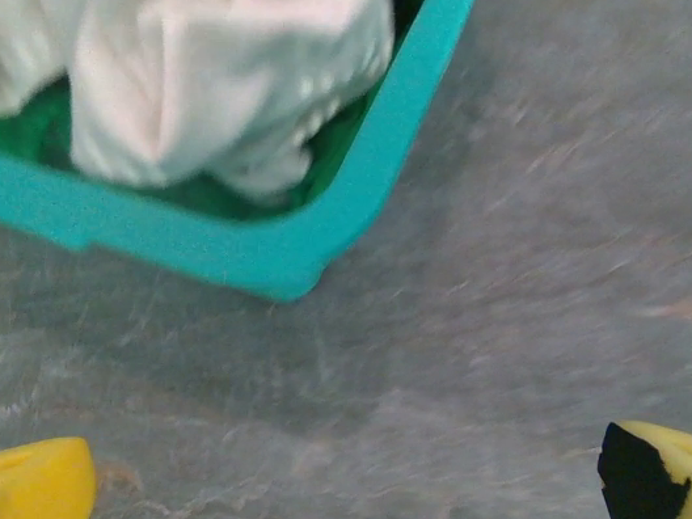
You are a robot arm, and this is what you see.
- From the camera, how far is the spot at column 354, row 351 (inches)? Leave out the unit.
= 8.2
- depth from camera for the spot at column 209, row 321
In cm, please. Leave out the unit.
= 21.8
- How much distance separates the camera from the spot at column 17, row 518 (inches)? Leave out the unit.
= 2.9
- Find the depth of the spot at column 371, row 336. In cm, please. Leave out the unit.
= 21.2
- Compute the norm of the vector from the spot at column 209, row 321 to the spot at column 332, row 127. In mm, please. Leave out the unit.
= 96
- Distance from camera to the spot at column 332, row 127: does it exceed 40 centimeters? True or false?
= false
